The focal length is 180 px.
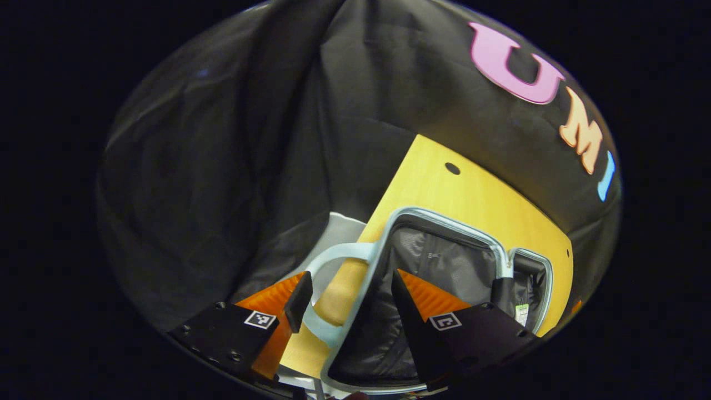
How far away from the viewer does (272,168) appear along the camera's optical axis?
47.4 centimetres

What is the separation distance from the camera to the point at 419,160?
0.42 metres

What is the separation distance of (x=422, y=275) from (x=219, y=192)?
0.43m

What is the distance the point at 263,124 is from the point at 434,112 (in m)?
0.51

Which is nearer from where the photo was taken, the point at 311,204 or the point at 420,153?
the point at 420,153

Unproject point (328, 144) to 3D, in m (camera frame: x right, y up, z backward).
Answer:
(-0.101, 0.255, -0.649)

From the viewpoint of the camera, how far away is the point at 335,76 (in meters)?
0.46

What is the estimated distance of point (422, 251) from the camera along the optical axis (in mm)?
213

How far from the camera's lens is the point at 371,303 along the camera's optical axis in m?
0.16

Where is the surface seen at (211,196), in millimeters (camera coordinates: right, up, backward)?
(-315, 13, -299)

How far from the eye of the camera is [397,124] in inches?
21.55

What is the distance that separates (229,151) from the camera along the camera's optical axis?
1.008 ft

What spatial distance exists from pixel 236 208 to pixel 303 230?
1.151 ft

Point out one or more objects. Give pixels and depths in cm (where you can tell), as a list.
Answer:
- open suitcase [439,261]: 20.7 cm
- pale handle [333,256]

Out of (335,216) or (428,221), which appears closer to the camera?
(428,221)

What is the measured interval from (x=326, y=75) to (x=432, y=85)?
338mm

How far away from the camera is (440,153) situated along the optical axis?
0.47m

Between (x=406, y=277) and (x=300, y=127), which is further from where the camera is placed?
(x=300, y=127)
